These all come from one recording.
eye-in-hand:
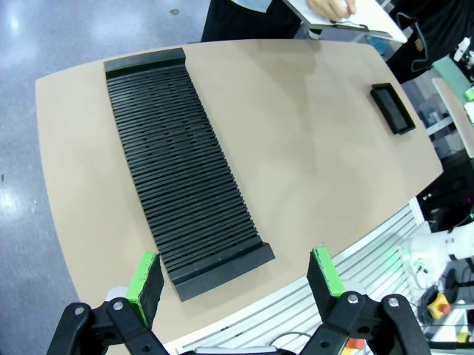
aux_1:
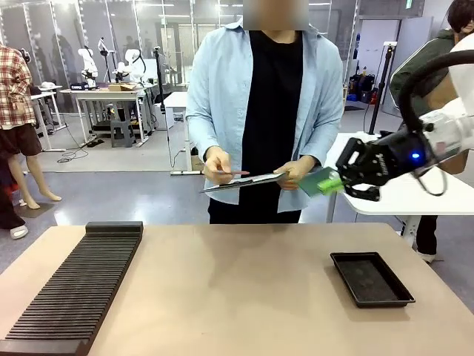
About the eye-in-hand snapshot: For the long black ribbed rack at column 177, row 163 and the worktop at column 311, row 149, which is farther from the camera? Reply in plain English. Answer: The worktop is more distant.
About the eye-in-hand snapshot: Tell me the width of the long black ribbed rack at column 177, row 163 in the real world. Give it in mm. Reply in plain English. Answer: 178 mm, roughly.
